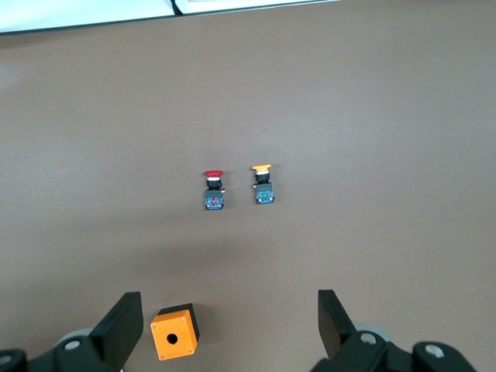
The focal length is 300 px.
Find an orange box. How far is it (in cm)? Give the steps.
Pixel: (174, 327)
Edge pixels: (170, 308), (180, 355)
Size in the image = √((180 - 170)² + (355 - 308)²) = 48 px
Real size ≈ 9.3 cm
Distance from the camera = focal length · real size / size in the image = 300 · 9.3 / 48 = 58.1 cm
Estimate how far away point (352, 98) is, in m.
0.60
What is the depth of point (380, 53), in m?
0.60
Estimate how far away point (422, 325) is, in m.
0.62
